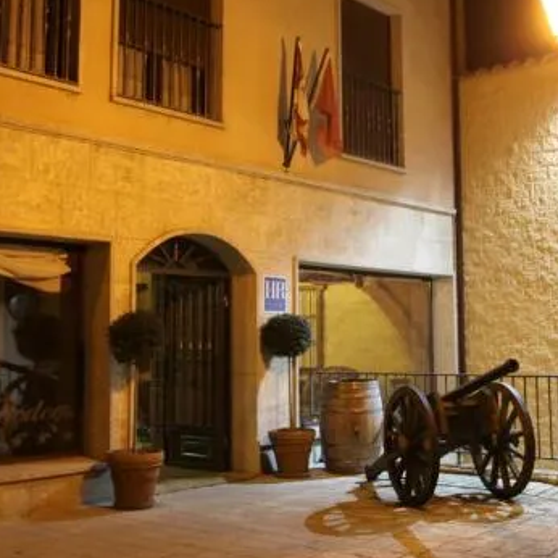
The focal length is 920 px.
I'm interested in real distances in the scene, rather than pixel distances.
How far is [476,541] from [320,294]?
887cm

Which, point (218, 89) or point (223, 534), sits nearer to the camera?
point (223, 534)

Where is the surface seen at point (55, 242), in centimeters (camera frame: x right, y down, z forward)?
(-202, -33, 843)

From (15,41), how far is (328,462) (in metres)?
5.23

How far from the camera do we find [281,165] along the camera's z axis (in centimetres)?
1029

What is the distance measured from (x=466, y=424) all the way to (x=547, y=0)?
12.2 feet

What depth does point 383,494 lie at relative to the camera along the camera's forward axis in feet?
28.0

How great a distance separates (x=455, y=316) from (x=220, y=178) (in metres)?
4.70

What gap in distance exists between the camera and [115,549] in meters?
6.56

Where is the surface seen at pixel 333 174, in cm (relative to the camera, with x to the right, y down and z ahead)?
(65, -125, 1097)

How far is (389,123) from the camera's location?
12245 mm

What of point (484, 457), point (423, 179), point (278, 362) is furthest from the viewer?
point (423, 179)

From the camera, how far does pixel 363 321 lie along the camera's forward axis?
593 inches

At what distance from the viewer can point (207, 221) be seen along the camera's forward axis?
9.39 metres

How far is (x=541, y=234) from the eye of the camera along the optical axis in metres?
12.1

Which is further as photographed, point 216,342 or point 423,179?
point 423,179

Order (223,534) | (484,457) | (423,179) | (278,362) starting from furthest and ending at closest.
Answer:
(423,179), (278,362), (484,457), (223,534)

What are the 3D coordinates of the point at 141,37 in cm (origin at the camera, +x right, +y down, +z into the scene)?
(-142, -248, 940)

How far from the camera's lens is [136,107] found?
8825mm

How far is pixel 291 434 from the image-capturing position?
9.65m

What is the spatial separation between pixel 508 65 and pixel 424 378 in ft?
14.7

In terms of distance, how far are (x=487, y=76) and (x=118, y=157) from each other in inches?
249

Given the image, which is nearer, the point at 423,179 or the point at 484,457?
the point at 484,457
